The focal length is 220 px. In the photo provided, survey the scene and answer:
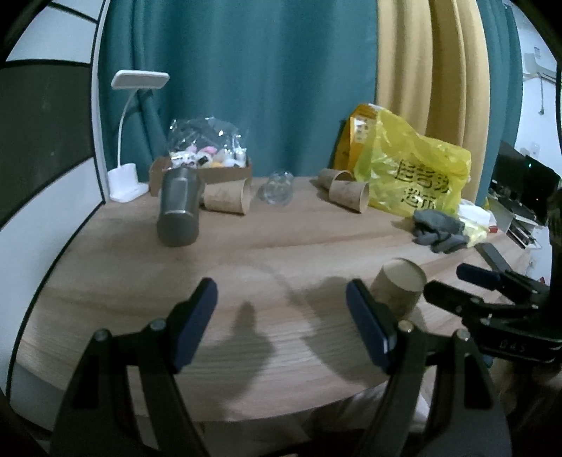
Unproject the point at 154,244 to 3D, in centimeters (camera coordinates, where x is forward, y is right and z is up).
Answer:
(31.8, -21.2, -2.8)

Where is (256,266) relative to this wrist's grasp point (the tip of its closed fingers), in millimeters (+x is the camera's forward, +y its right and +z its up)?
(174, -33, -21)

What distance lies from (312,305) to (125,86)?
0.531 meters

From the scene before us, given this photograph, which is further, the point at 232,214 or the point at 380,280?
the point at 232,214

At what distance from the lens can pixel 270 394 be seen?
15.3 centimetres

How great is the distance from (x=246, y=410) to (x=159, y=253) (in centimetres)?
25.9

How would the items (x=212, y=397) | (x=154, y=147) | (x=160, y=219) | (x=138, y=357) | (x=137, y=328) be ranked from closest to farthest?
(x=138, y=357), (x=212, y=397), (x=137, y=328), (x=160, y=219), (x=154, y=147)

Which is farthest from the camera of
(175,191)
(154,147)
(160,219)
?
(154,147)

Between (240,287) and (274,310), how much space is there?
56 millimetres

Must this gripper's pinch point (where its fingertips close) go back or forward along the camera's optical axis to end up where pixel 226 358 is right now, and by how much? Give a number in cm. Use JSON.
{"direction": "forward", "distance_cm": 5.0}

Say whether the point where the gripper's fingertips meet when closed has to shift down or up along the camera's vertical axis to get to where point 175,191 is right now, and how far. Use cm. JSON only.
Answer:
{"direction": "up", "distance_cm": 9.5}

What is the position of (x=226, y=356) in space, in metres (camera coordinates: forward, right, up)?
(0.183, -0.054, -0.128)

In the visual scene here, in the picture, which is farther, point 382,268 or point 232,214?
point 232,214

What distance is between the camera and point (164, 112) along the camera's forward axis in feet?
1.497

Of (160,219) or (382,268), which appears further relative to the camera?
(160,219)

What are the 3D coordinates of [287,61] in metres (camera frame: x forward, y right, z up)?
(0.468, 0.020, 0.462)

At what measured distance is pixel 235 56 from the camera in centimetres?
42.4

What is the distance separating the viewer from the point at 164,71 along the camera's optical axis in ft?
1.285

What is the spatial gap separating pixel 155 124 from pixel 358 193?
530mm

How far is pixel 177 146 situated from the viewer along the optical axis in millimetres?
465

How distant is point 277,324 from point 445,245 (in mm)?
360

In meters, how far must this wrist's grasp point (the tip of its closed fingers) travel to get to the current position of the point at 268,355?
0.111

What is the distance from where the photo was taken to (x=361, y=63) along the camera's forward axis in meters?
0.496

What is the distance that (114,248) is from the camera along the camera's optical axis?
0.293 m

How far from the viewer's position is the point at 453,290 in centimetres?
11.3

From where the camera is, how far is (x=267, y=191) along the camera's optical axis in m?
0.477

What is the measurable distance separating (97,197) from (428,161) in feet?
2.693
